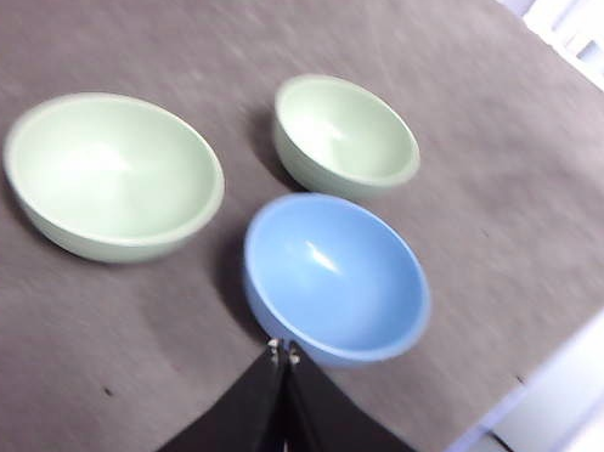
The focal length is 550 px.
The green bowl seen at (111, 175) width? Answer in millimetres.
139 millimetres
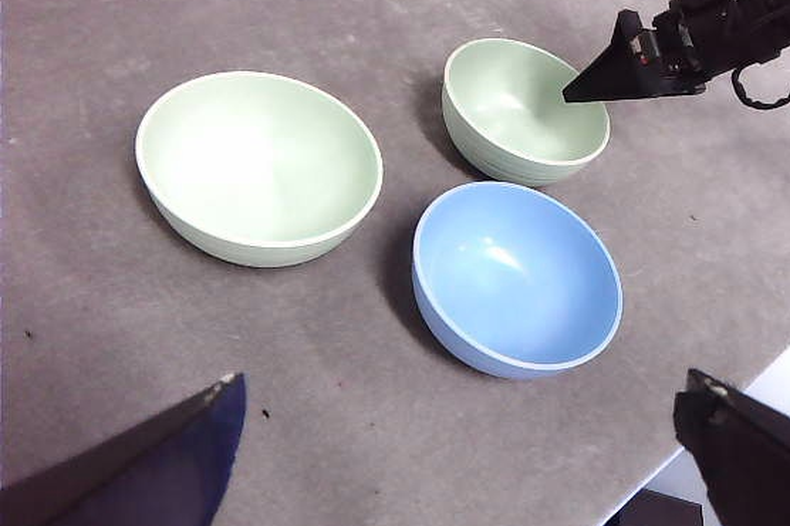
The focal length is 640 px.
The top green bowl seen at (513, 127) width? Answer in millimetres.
134 millimetres
